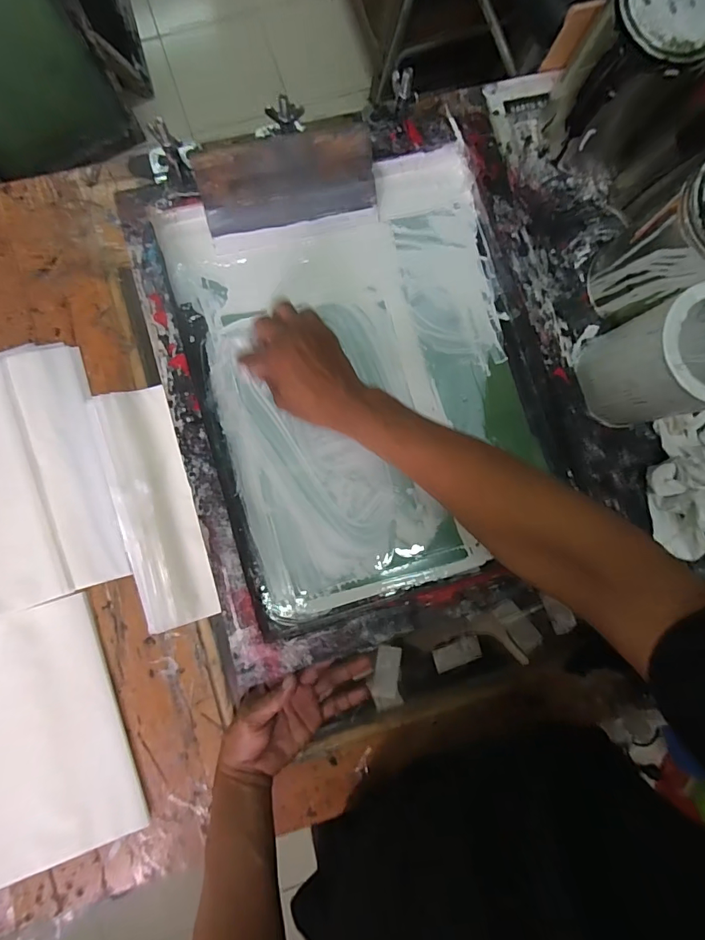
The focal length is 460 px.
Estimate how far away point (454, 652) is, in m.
0.512
